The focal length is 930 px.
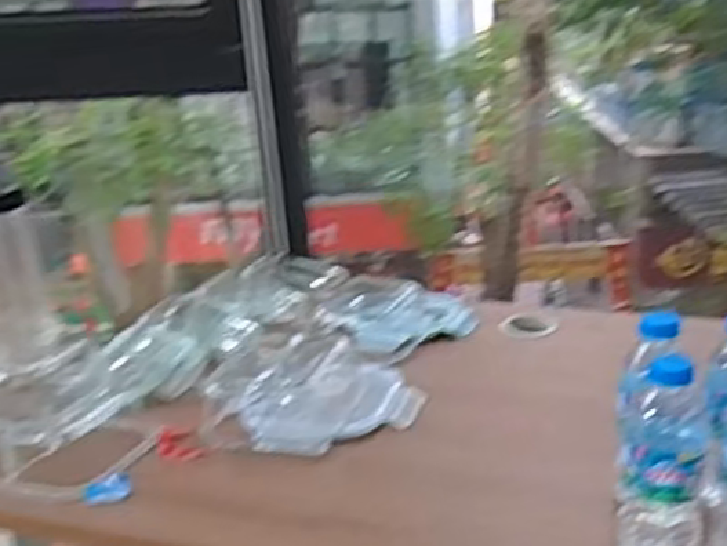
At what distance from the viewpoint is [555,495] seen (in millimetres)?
792

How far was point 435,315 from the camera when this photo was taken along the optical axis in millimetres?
1129

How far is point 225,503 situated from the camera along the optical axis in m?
0.81

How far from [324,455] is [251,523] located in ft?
0.40

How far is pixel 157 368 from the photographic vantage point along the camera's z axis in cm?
102.5

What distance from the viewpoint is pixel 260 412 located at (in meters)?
0.91

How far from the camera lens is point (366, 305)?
1.15 m

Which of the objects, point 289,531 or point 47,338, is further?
point 47,338

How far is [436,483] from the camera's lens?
0.83 meters

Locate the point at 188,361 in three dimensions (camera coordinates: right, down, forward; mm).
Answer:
(-190, 102, 1045)

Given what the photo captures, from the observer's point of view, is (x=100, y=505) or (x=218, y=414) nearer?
(x=100, y=505)

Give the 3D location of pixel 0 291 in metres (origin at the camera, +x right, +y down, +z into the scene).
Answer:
(-0.321, 0.021, 0.871)

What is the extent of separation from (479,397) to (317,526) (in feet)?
0.81

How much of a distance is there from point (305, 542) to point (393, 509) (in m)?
0.09

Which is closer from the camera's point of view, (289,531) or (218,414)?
(289,531)

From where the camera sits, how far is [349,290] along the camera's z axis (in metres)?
1.19

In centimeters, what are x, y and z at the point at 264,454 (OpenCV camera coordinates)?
(-9.4, 17.6, 89.3)

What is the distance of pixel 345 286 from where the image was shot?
120.3 cm

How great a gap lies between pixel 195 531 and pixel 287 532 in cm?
7.6

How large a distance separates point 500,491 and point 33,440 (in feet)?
1.40

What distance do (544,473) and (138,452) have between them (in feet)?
1.27
